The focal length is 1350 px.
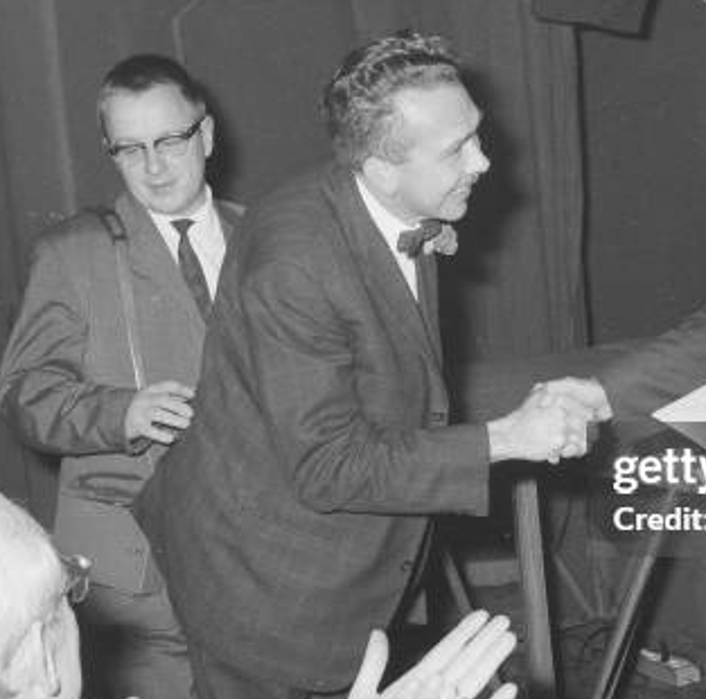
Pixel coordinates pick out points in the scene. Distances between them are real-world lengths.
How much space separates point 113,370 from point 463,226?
2.72 m

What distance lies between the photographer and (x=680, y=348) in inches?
121

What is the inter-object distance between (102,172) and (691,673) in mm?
2724

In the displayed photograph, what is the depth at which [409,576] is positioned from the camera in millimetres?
2760

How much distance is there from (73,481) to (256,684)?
785 millimetres

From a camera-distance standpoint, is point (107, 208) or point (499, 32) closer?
point (107, 208)

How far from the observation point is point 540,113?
5452 millimetres

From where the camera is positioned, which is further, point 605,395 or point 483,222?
point 483,222

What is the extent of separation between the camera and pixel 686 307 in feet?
23.2

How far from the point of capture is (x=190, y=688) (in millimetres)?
3304

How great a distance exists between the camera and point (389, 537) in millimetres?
2701

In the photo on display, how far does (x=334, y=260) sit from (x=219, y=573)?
67cm

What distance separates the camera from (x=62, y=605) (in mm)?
1671

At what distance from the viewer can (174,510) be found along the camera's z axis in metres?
2.81

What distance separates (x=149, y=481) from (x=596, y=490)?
2.24 m

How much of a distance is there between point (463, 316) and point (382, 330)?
328 cm

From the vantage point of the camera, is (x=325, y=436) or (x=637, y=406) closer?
(x=325, y=436)

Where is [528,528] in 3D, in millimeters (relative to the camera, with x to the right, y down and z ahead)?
(450, 457, 3467)

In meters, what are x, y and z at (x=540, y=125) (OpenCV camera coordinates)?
(0.76, -0.92, 5.46)

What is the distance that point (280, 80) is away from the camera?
5.72 m

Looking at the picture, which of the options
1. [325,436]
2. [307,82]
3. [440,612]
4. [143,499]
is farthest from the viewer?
[307,82]

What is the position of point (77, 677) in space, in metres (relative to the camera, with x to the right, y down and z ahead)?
(-0.33, 0.39, 1.70)

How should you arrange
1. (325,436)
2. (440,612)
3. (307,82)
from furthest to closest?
1. (307,82)
2. (440,612)
3. (325,436)
